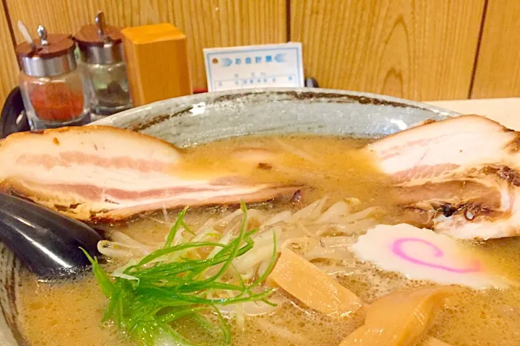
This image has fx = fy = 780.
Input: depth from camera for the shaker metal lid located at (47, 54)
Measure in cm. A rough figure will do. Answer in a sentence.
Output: The shaker metal lid located at (47, 54) sits 59 cm from the camera.
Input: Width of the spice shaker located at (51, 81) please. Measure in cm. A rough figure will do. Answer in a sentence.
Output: To fit around the spice shaker located at (51, 81), the fingers should spread 5 cm.
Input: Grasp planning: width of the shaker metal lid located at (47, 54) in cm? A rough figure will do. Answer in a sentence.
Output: A gripper closing on the shaker metal lid located at (47, 54) needs an opening of about 4 cm.
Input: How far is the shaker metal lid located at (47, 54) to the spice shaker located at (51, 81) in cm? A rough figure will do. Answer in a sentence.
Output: Going straight from the shaker metal lid located at (47, 54) to the spice shaker located at (51, 81) covers 3 cm.
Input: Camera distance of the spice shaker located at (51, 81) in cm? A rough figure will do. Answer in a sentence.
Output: The depth of the spice shaker located at (51, 81) is 61 cm.
